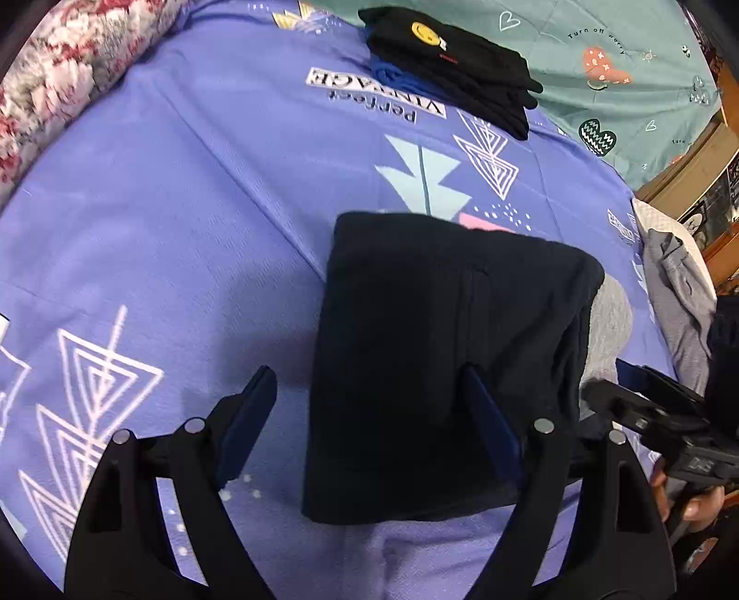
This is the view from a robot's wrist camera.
1. Under 40 cm from the camera, the spot at column 508, row 175?
Yes.
2. The spot at column 531, row 211 and the spot at column 161, row 371: which one is nearer to the camera? Reply in plain English.
The spot at column 161, row 371, by the look of it.
3. Where along the depth axis is the spot at column 387, row 316, counting from the camera? (in centimetres) Reply in plain English.
11.8 cm from the camera.
4. Can you tell how far the spot at column 204, row 435 is from the camera? (in centimetres) Reply in plain English.
Close to 6.5 cm.
5. depth from camera for the spot at column 251, row 151
(in centimetres) Reply in plain English.
Depth: 19.1 cm.
6. Along the viewing direction, how far away is the spot at column 350, row 334? (in centimetres) Reply in plain English.
I'd estimate 11.8 cm.
7. How far does the spot at column 204, row 435 sit from the spot at column 251, row 151? (in centimetres) Reply in plain English.
Close to 20.4 cm.
